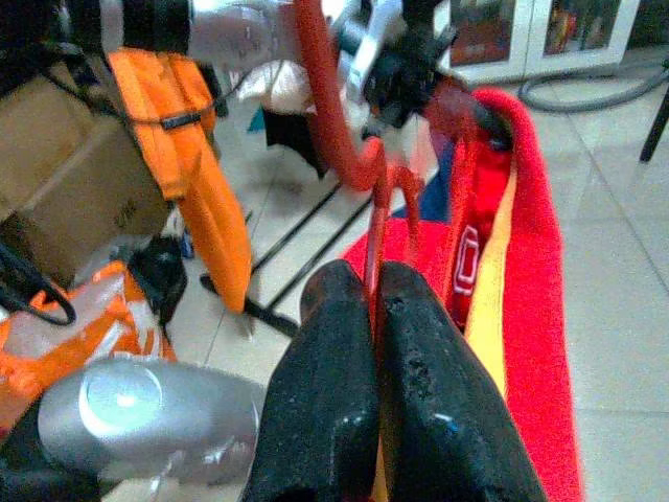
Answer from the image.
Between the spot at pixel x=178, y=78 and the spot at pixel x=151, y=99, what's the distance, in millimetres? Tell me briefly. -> Just about 144 mm.
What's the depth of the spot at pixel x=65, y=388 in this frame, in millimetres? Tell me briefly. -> Somewhere near 296 mm.
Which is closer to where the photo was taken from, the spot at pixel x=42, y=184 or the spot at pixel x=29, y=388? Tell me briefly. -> The spot at pixel x=29, y=388, it seems.
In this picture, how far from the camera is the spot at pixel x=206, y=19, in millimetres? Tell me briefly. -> The spot at pixel x=206, y=19 sits about 289 mm away.
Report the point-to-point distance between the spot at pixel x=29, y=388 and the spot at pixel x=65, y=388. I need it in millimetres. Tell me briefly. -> Roughly 649 mm in a straight line.
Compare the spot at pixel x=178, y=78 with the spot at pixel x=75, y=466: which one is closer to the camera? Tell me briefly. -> The spot at pixel x=75, y=466 is closest.
